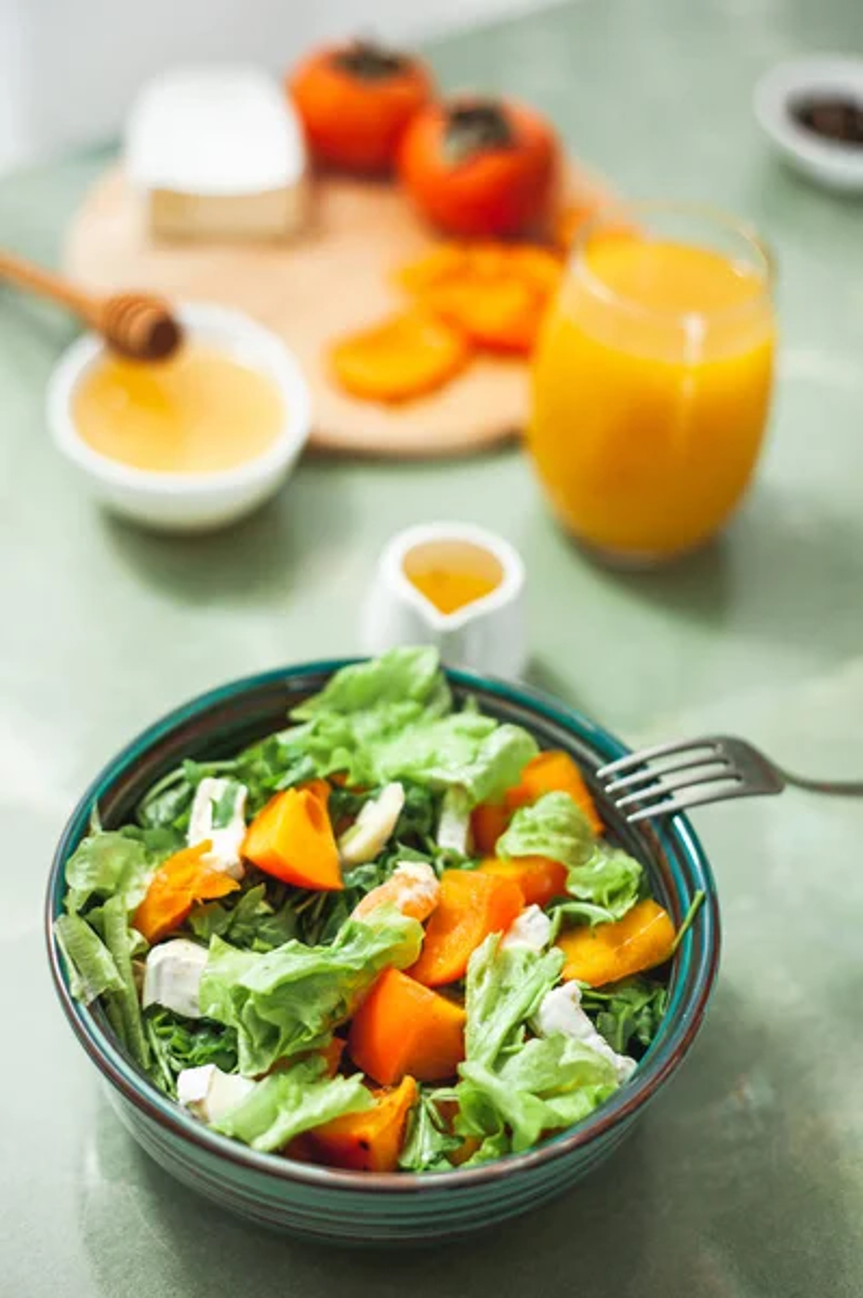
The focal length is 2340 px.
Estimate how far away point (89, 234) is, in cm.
91.7
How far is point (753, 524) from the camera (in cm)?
82.9
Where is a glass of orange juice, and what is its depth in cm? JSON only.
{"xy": [654, 381], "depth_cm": 74.9}
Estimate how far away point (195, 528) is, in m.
0.80
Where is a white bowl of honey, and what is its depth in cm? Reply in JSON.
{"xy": [182, 422], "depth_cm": 81.3}
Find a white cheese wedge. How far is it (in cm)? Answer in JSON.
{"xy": [217, 154], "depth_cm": 91.9}
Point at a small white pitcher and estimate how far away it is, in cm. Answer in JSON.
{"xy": [459, 628], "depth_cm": 71.2}
